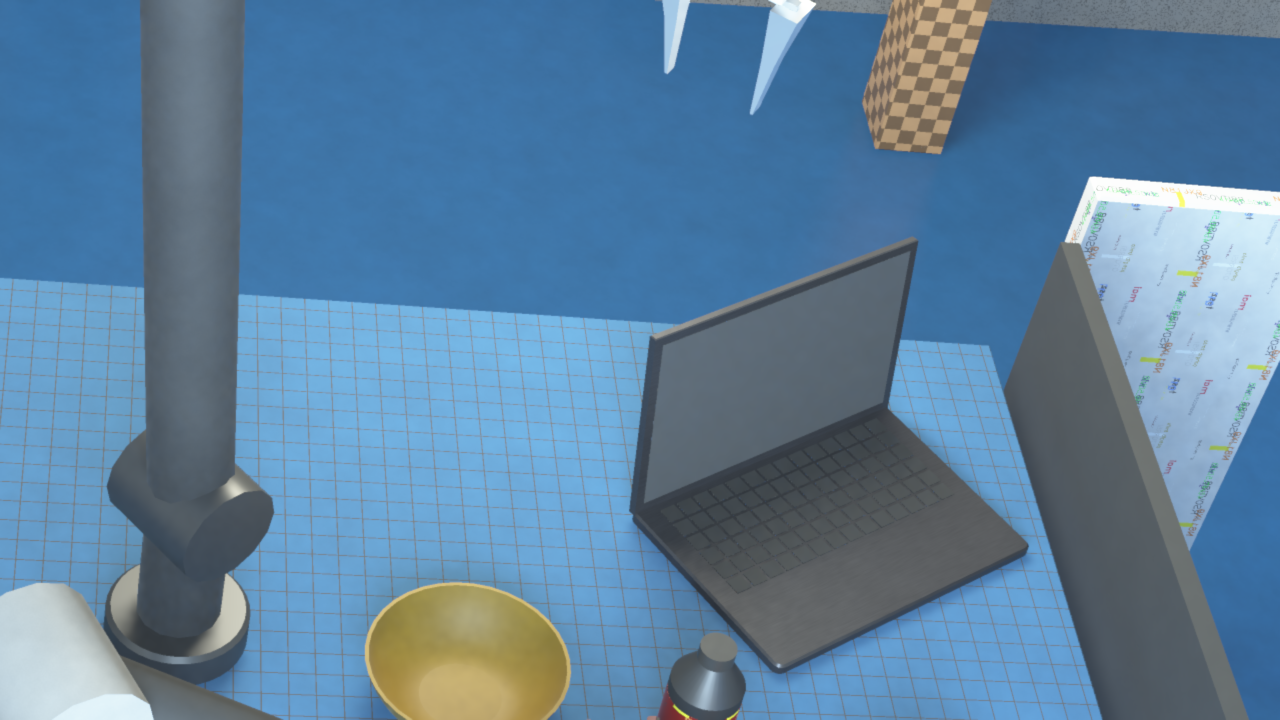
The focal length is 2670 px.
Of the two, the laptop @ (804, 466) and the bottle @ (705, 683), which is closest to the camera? the bottle
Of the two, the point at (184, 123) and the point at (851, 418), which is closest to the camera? the point at (184, 123)
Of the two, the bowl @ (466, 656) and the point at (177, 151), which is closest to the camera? the point at (177, 151)
